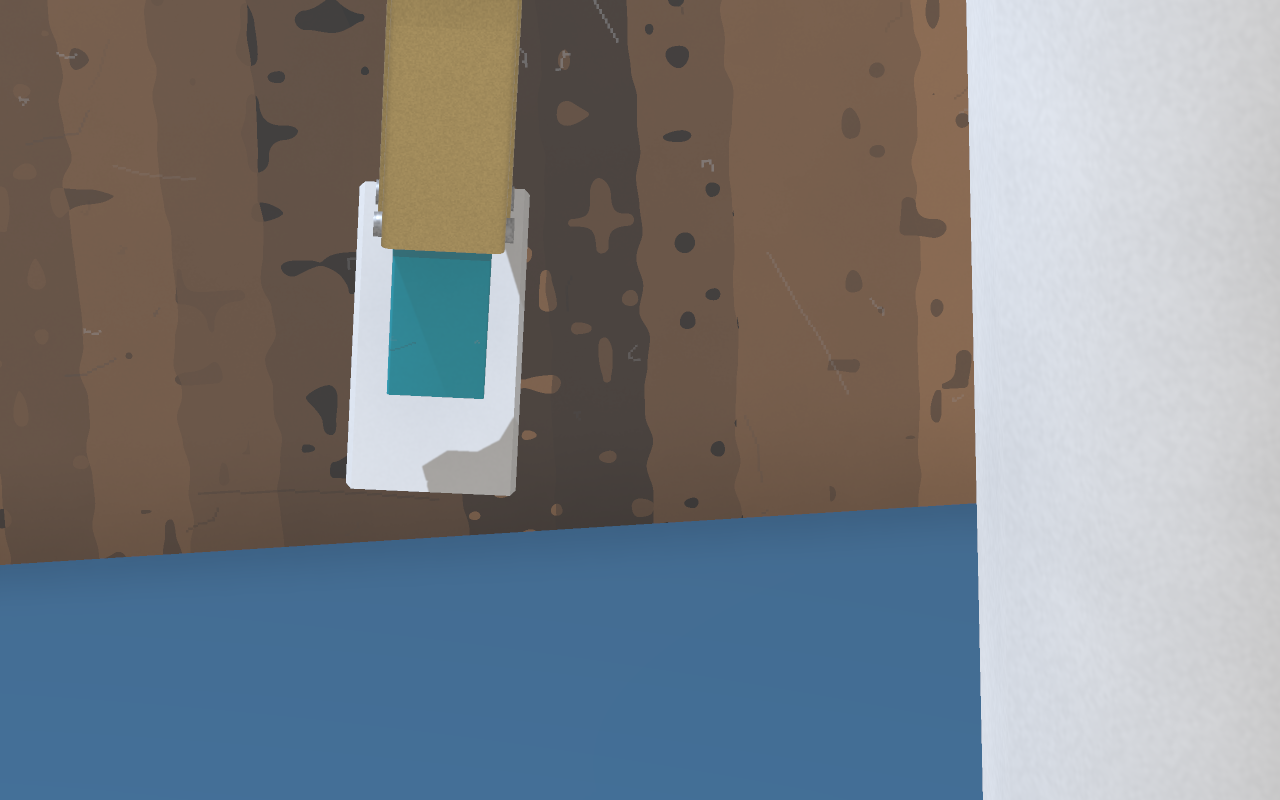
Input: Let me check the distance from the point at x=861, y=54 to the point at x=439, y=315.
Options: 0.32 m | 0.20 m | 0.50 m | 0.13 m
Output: 0.50 m
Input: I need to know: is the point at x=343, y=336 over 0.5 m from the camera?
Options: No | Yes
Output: Yes
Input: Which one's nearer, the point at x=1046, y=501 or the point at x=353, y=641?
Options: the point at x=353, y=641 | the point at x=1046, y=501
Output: the point at x=1046, y=501
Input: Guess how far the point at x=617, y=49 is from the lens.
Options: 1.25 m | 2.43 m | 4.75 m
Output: 1.25 m
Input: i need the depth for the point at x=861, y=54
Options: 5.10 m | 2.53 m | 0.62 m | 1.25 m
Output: 1.25 m
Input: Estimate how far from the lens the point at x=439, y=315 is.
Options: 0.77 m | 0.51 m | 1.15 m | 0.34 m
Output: 0.77 m
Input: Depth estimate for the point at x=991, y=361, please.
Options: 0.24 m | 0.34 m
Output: 0.34 m
